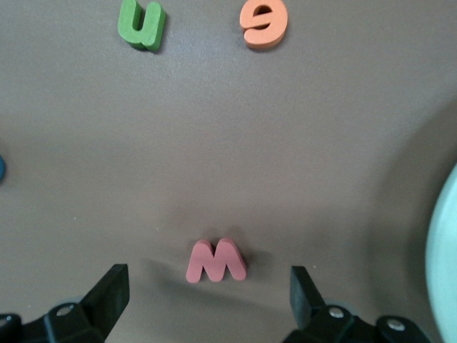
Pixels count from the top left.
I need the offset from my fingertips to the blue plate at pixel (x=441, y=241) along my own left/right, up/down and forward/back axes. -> 11.1 cm right, 3.1 cm up and 3.2 cm back to reach the blue plate at pixel (x=441, y=241).
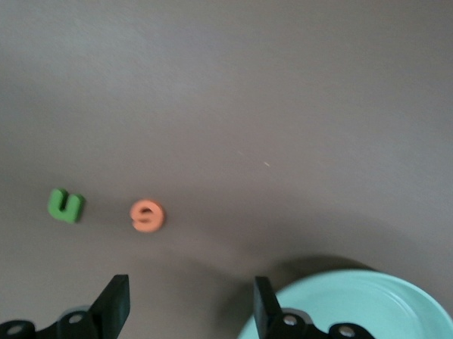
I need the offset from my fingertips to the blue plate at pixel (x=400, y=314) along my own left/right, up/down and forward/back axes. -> 17.4 cm right, 6.4 cm down and 7.9 cm forward to reach the blue plate at pixel (x=400, y=314).
